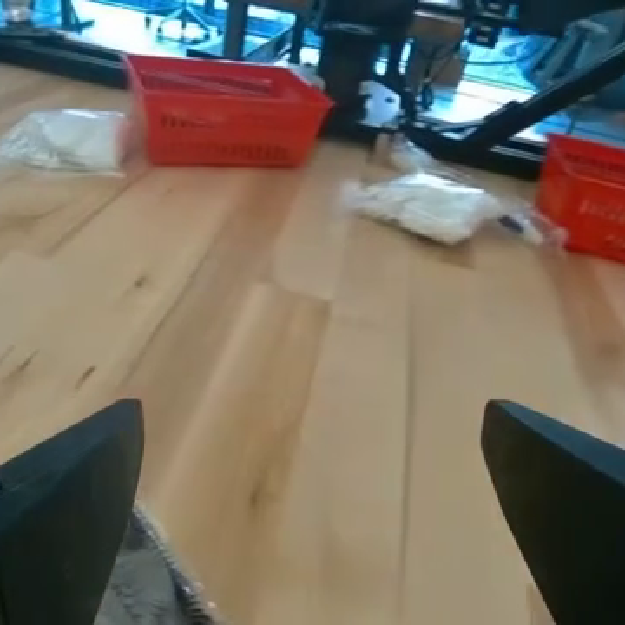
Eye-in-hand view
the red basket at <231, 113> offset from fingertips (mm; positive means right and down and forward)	[-42, -56, +354]
